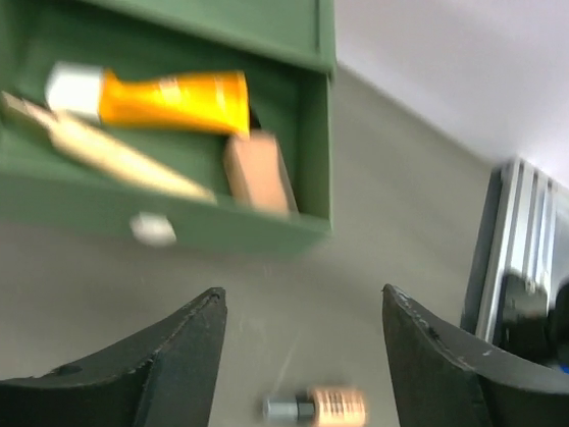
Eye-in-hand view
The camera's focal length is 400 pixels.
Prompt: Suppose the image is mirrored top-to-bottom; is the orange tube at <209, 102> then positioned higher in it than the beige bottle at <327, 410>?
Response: No.

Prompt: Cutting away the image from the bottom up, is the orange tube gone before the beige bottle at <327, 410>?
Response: No.

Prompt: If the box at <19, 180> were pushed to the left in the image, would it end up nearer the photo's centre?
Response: No.

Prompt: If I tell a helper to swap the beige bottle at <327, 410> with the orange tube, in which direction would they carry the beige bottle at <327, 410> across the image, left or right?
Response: Left.

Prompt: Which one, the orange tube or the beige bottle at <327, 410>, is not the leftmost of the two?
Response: The beige bottle.

